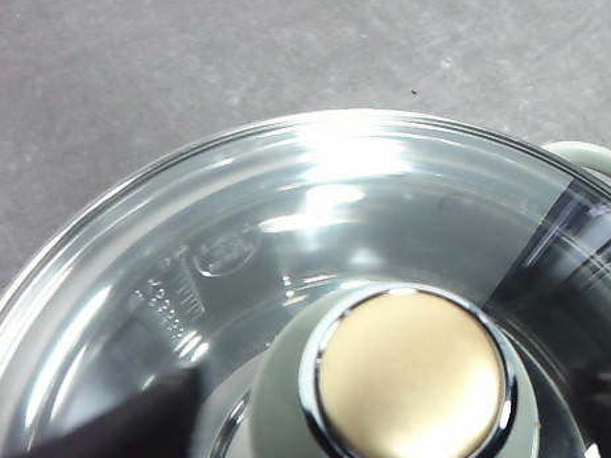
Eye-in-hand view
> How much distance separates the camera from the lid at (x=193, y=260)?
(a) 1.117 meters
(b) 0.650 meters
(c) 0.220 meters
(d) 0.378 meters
c
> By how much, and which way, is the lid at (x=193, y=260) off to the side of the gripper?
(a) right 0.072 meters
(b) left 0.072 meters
b
